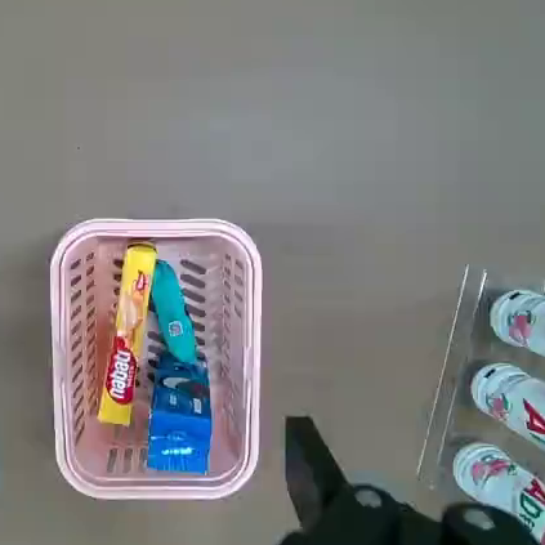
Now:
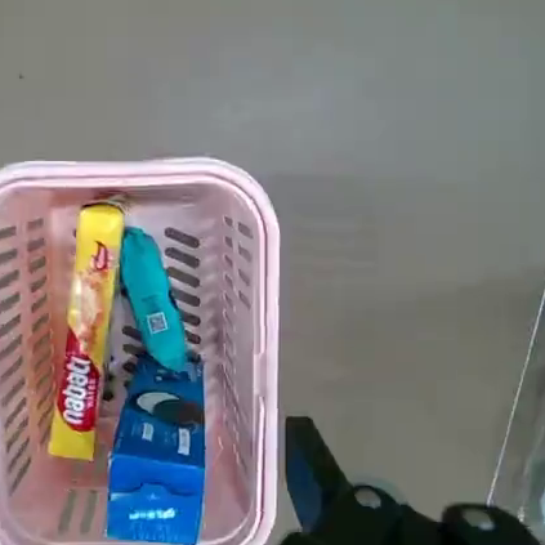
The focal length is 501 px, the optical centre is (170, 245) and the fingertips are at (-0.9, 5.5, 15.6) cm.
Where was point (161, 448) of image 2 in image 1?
[182, 409]
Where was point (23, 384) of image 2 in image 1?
[82, 370]
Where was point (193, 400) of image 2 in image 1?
[202, 382]
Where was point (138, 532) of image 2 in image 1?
[167, 464]
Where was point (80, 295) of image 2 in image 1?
[125, 307]
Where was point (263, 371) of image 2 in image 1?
[251, 360]
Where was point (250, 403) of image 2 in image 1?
[241, 384]
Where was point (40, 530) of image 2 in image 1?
[94, 470]
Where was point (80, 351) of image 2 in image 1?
[124, 345]
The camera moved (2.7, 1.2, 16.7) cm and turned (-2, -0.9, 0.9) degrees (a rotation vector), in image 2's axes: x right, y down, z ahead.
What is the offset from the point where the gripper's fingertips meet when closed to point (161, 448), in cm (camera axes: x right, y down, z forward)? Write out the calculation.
Match in image 1: (182, 409)
Lens distortion: small
Corrected for the turn = (182, 409) rotated by (2, 0.9, -0.9) degrees = (192, 390)
Shift in y = 390 - 448 = -58 px
Pixels from centre = 390 - 245 = 145 px
Depth = (focal length * move down - pixels from centre * move ahead) / shift = (501 * 1.2 - 145 * 16.7) / (-58) = (601.2 - 2421.5) / (-58) = -1820.3 / (-58) = 31.4 cm
Right of the camera = (x - centre x) * depth / focal length = (161 - 170) * 31.4 / 501 = -0.6 cm
Down from the camera = (y - centre y) * depth / focal length = (448 - 245) * 31.4 / 501 = 12.7 cm
From the fingertips = (right, down, depth) - fingertips = (-0.6, 12.7, 31.4) - (-0.9, 5.5, 15.6) = (0.3, 7.2, 15.8) cm
Would the fingertips close on that exact spot? no
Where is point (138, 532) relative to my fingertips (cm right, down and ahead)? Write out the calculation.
Match in image 1: (167, 464)
Lens distortion: small
Corrected for the turn = (167, 464) rotated by (2, 0.9, -0.9) degrees = (178, 443)
Shift in y = 443 - 532 = -89 px
Pixels from centre = 443 - 245 = 198 px
Depth = (focal length * move down - pixels from centre * move ahead) / shift = (501 * 1.2 - 198 * 16.7) / (-89) = (601.2 - 3306.6) / (-89) = -2705.4 / (-89) = 30.4 cm
Right of the camera ≈ -2.0 cm
Down from the camera ≈ 17.6 cm
From the fingertips = (right, down, depth) - fingertips = (-2.0, 17.6, 30.4) - (-0.9, 5.5, 15.6) = (-1.1, 12.1, 14.8) cm
Would the fingertips close on that exact spot? no
